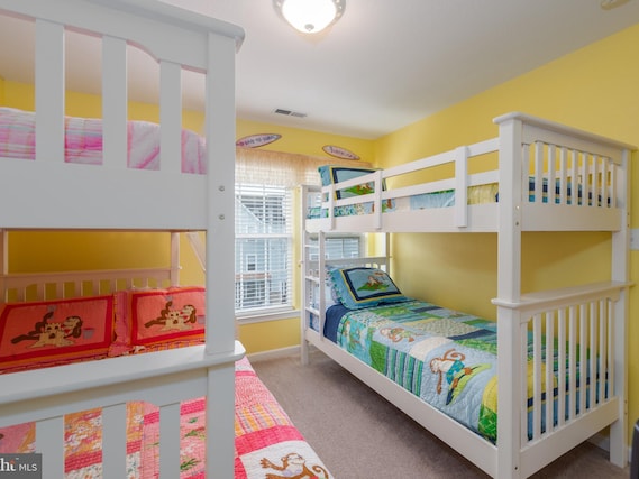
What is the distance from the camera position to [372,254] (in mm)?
3869

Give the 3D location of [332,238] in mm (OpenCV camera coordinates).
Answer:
(155, -13, 3645)

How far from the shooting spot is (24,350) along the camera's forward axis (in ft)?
6.07

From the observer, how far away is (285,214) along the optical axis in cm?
343

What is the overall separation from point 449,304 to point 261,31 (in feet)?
8.47

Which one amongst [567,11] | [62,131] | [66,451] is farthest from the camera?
[567,11]

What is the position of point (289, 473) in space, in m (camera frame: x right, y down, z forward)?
(-0.10, 0.76, 1.04)

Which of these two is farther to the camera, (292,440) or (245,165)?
(245,165)

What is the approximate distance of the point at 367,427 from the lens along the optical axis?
6.85 ft

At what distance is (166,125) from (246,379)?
1397 mm

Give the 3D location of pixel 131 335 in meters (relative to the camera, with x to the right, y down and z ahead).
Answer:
(-1.23, 0.63, 2.11)

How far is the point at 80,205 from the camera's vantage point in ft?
2.04

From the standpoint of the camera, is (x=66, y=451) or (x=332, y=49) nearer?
(x=66, y=451)

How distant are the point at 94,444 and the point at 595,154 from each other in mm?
2537

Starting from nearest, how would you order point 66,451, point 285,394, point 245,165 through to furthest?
1. point 66,451
2. point 285,394
3. point 245,165

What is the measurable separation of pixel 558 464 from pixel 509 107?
2325 millimetres

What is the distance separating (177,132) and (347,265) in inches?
108

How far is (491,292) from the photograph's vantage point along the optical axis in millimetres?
2530

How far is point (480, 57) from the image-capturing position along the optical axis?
207 cm

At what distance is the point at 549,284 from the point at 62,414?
8.55ft

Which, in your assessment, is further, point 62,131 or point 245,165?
point 245,165

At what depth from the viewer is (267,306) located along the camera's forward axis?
11.0 ft

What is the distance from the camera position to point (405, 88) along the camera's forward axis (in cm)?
250
